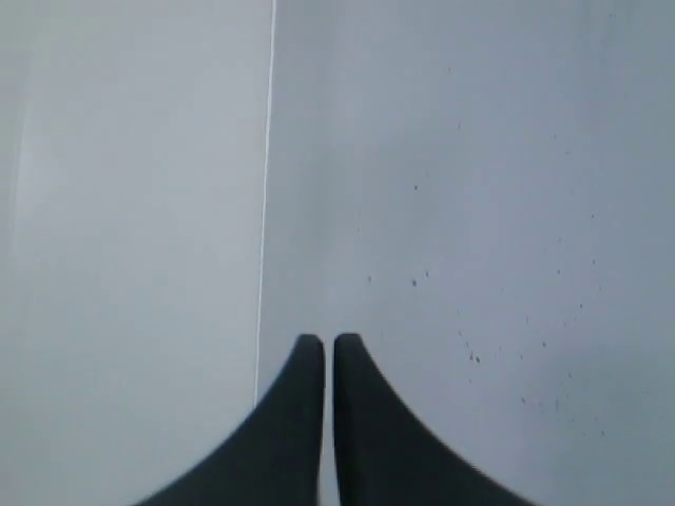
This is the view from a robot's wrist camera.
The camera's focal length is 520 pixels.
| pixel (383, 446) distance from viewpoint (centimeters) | 7 |
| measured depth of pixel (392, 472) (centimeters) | 7 |
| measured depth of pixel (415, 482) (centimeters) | 6 |
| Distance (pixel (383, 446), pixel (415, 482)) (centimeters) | 1 |
